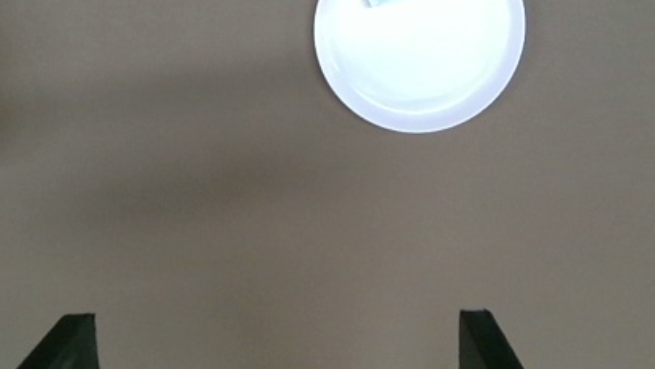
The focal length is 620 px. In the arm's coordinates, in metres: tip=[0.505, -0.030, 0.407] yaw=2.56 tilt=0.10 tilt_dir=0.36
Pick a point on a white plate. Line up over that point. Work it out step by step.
White plate: at (418, 61)
Where the gripper would land: (328, 78)
Gap right in the image ≈ 0.082 m
Gap up in the image ≈ 0.014 m
Image right, in the arm's axes = (cos(yaw), sin(yaw)) = (cos(2.56), sin(2.56)) = (-0.836, 0.549)
Image up, in the arm's axes = (-sin(yaw), cos(yaw)) = (-0.549, -0.836)
Move = gap right × image right + gap up × image up = 0.082 × (-0.836, 0.549) + 0.014 × (-0.549, -0.836) = (-0.076, 0.033) m
New position = tip + move = (0.505, -0.030) + (-0.076, 0.033) = (0.429, 0.003) m
Distance to move = √((-0.076)² + 0.033²) = 0.083 m
Lined up before the move (within 0.02 m)? 0.083 ≥ 0.02, so no
